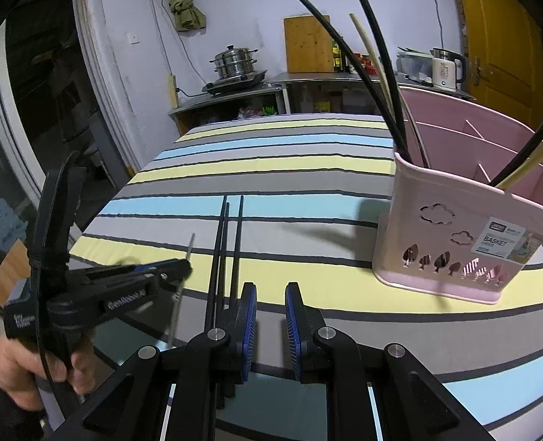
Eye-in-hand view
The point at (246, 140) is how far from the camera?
around 456 mm
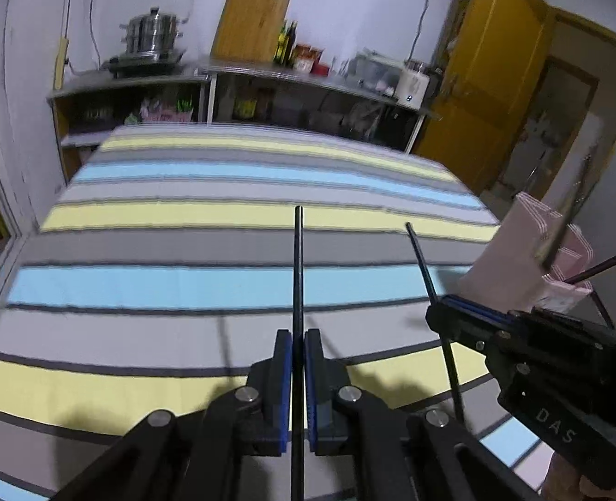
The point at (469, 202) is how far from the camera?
around 530 mm
